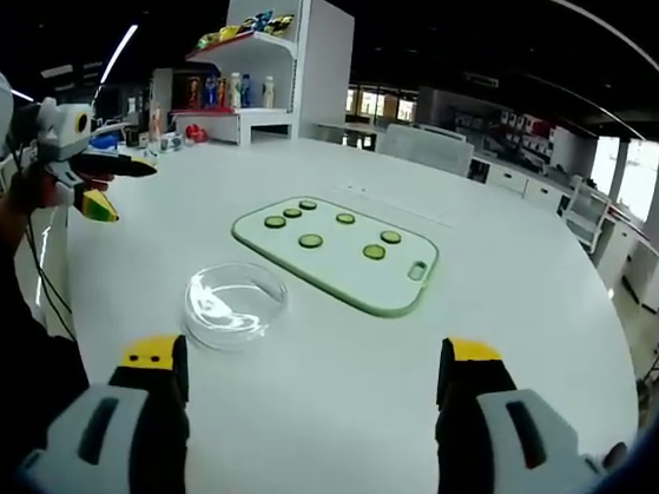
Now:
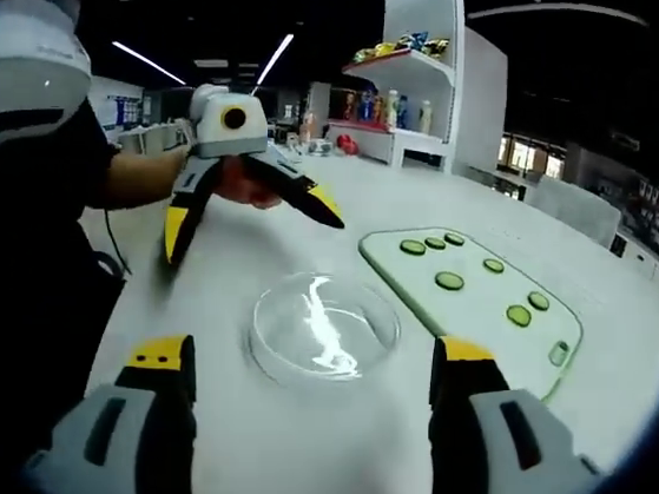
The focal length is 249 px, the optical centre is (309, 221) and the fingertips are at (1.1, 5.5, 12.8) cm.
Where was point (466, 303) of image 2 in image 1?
[328, 254]
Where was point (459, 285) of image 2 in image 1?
[319, 242]
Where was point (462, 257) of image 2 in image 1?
[317, 218]
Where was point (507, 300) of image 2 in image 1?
[362, 242]
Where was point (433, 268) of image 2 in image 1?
[295, 234]
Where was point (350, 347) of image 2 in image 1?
[253, 310]
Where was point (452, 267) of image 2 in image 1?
[310, 229]
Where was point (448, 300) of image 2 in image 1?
[313, 255]
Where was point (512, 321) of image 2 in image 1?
[368, 257]
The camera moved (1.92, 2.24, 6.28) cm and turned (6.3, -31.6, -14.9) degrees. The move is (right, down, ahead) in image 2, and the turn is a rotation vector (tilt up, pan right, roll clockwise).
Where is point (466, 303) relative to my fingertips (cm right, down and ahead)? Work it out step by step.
Match in image 1: (328, 254)
Lens distortion: too large to triangulate
Depth ≈ 19.7 cm
Right of the camera ≈ 15.1 cm
Down from the camera ≈ 8.0 cm
From the fingertips = (right, down, depth) - fingertips = (15.1, 8.0, 19.7) - (1.1, 5.5, 12.8) = (14.0, 2.5, 6.9) cm
Is that point where the fingertips would close? no
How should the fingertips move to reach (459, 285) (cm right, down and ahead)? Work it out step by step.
Match in image 1: (319, 242)
Lens distortion: too large to triangulate
Depth ≈ 21.8 cm
Right of the camera ≈ 15.4 cm
Down from the camera ≈ 6.7 cm
From the fingertips = (right, down, depth) - fingertips = (15.4, 6.7, 21.8) - (1.1, 5.5, 12.8) = (14.3, 1.2, 9.0) cm
Is that point where the fingertips would close? no
